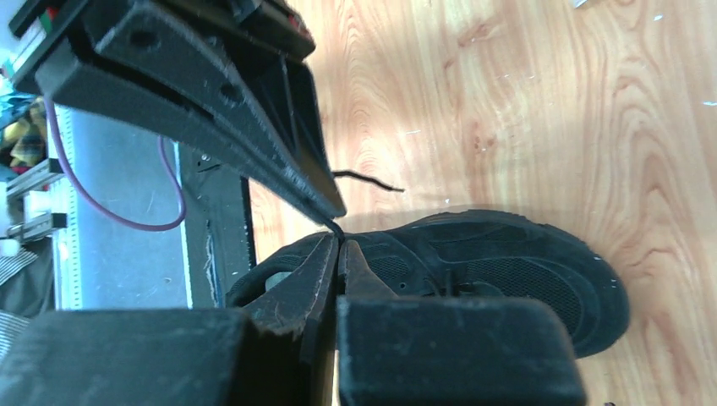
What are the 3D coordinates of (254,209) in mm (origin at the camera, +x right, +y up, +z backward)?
(-120, -10, -433)

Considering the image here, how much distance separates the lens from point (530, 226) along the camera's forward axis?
245mm

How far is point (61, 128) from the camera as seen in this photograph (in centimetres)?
74.2

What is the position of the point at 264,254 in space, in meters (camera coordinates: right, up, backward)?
(-0.105, -0.062, -0.422)

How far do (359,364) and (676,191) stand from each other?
0.929 feet

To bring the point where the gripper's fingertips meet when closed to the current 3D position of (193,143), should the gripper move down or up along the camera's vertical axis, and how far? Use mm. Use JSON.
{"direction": "up", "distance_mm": 41}

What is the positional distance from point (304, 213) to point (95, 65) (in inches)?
3.87

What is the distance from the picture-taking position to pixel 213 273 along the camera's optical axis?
463 mm

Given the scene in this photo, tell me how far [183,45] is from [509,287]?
0.672 feet

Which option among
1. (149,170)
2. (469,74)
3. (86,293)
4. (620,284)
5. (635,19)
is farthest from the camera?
(86,293)

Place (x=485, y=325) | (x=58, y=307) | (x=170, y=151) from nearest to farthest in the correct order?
(x=485, y=325) < (x=170, y=151) < (x=58, y=307)

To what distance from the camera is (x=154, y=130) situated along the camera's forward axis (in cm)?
13.6

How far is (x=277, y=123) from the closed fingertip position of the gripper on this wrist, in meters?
0.062

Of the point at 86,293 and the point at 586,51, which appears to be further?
the point at 86,293

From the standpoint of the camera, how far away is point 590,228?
0.824ft

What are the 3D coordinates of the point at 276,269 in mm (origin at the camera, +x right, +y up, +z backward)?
(-61, -53, -282)

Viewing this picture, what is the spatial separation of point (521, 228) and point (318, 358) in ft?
0.695

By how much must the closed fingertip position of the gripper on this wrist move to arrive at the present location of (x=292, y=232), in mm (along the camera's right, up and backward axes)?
(-62, -16, -249)

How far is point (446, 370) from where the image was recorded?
0.030 m

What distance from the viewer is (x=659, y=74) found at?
9.17 inches

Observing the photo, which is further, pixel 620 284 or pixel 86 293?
pixel 86 293

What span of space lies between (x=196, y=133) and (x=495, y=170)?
0.226 metres

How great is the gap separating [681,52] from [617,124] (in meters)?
0.053

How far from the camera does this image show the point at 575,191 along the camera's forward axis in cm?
25.7

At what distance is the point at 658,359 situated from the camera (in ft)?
0.754

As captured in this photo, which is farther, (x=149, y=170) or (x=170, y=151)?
(x=149, y=170)

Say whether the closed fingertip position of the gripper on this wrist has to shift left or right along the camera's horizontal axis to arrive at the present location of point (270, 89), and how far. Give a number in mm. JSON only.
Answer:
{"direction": "left", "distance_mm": 33}
